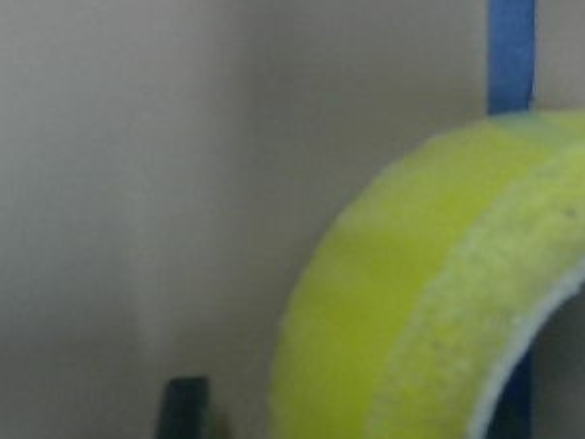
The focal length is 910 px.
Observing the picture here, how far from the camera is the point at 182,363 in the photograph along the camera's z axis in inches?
6.39

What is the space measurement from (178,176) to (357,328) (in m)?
0.046

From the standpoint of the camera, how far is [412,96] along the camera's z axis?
16.8 centimetres

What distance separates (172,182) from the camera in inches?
6.24

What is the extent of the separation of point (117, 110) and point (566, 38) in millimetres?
86

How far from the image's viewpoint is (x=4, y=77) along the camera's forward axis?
0.150 metres

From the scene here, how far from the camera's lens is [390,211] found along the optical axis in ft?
0.471

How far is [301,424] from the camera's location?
0.139m

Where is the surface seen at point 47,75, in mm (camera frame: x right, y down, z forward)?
(-41, -24, 151)

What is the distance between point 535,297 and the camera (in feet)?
0.391

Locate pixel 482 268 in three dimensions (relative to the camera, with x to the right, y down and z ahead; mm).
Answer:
(25, 6, 119)

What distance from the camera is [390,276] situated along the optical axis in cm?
13.0

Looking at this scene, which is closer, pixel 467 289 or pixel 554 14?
pixel 467 289

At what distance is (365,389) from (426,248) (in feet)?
0.068

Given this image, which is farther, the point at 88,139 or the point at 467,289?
the point at 88,139

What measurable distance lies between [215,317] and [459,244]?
0.057 metres

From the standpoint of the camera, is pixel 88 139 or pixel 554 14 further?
pixel 554 14

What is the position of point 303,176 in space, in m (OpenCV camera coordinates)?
(0.002, -0.008, 0.165)

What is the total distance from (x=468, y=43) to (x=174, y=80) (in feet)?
0.182

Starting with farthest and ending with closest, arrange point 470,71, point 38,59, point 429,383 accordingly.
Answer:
point 470,71
point 38,59
point 429,383

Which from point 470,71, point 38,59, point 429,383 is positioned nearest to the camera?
point 429,383

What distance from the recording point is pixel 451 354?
0.118 metres

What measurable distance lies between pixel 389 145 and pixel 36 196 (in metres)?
0.064
